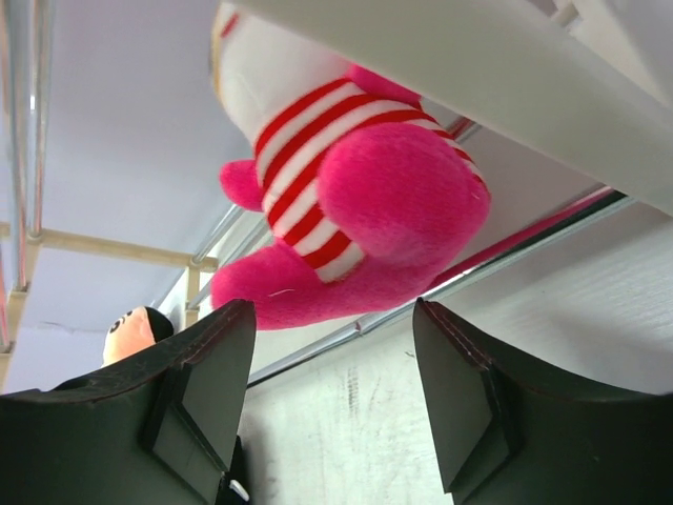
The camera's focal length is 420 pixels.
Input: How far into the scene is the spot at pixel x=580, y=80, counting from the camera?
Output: approx. 73 mm
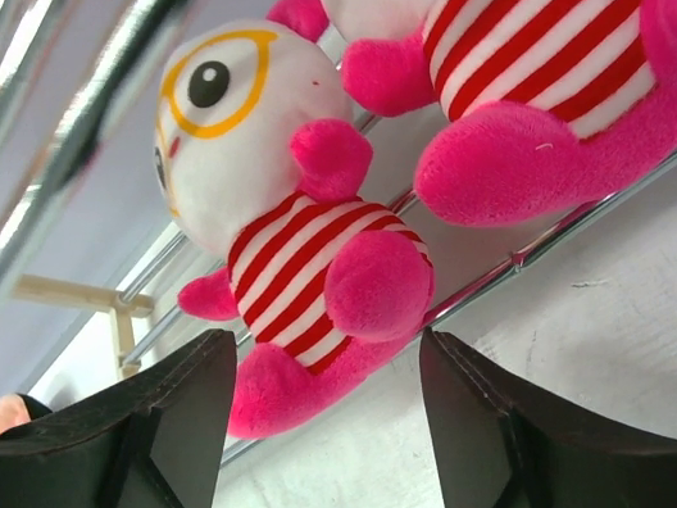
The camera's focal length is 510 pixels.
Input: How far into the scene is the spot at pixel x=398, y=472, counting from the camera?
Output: approx. 244 mm
